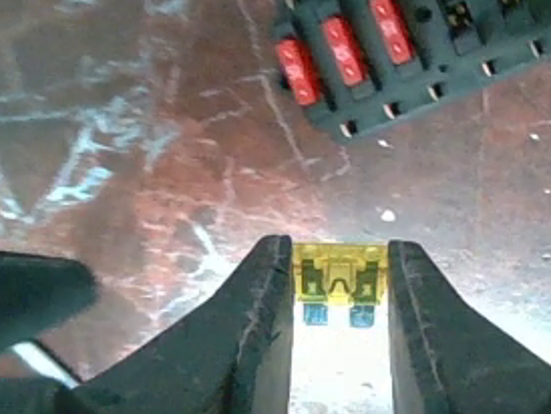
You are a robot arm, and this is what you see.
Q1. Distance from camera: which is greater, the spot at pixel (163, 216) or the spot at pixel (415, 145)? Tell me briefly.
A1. The spot at pixel (163, 216), I'd say.

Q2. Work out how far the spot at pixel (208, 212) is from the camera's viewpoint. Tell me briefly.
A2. 28.7 centimetres from the camera.

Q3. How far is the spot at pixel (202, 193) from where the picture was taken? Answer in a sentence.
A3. I'd estimate 28.5 centimetres.

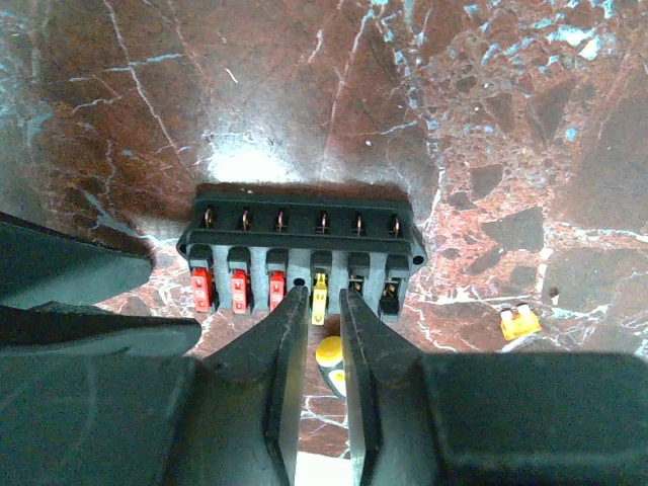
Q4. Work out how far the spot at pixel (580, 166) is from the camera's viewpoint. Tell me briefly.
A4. 16.1 centimetres from the camera.

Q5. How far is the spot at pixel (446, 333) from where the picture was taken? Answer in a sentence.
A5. I'd estimate 21.8 centimetres.

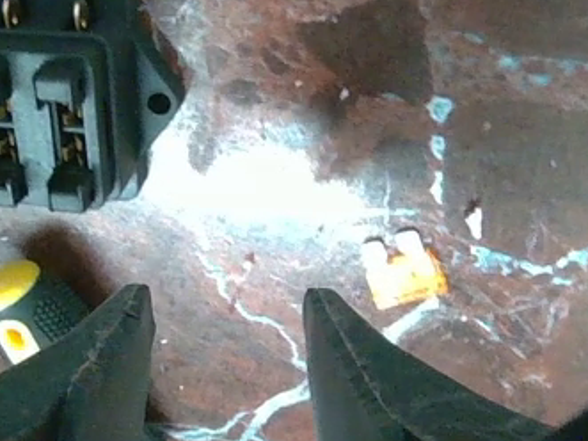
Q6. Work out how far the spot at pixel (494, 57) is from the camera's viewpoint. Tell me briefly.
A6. 15.2 centimetres from the camera.

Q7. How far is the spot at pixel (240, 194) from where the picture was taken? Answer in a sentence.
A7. I'd estimate 17.3 centimetres.

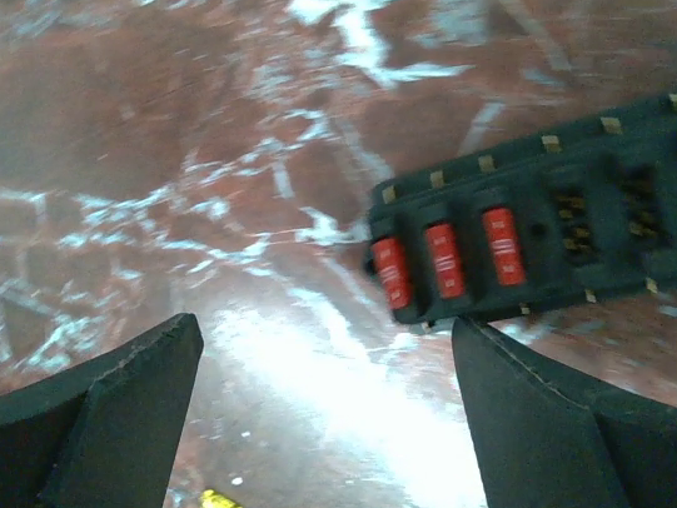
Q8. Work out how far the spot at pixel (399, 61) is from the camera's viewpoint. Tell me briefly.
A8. 15.9 centimetres from the camera.

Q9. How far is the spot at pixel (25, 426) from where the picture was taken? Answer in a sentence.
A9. I'd estimate 6.3 centimetres.

